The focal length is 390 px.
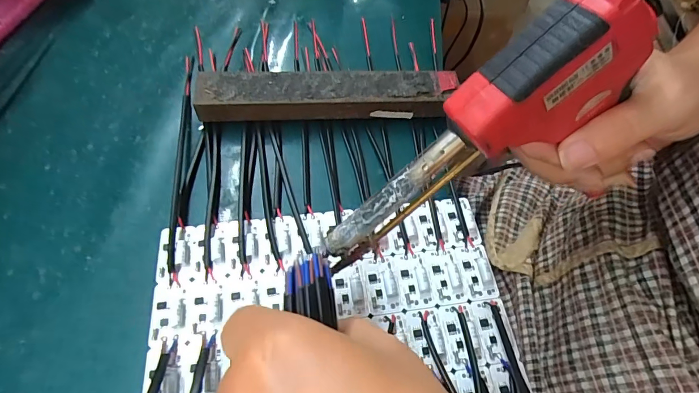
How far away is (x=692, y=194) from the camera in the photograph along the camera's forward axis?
202 millimetres

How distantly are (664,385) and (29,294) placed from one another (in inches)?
13.82

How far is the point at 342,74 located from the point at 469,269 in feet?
0.537

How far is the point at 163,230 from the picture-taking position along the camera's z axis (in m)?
0.246

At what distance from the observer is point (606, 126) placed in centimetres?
17.8

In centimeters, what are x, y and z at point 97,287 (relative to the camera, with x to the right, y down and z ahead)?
(-14.2, 5.1, 22.8)

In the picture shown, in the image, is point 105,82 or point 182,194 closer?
point 182,194

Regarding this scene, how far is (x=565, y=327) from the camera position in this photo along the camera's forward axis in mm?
263

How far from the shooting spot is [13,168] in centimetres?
26.8

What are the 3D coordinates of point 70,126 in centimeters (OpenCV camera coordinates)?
(-19.8, -5.0, 28.7)

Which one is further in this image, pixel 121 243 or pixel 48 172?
pixel 48 172

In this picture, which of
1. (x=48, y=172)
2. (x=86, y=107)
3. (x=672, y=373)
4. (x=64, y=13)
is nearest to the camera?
(x=672, y=373)

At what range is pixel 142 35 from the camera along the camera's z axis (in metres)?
0.339

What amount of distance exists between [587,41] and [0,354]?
31.1 cm

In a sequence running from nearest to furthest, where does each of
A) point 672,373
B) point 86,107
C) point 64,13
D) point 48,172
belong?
point 672,373 → point 48,172 → point 86,107 → point 64,13

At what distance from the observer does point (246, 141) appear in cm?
28.4

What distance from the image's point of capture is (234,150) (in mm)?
279

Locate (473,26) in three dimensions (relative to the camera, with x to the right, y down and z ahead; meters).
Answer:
(0.202, -0.276, 0.621)

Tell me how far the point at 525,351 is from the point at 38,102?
39.8 centimetres

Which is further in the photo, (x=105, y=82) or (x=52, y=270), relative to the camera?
(x=105, y=82)

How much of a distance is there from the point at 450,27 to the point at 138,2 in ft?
1.433

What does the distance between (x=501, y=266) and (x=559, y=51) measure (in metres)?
0.213

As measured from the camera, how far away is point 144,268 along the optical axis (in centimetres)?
23.5
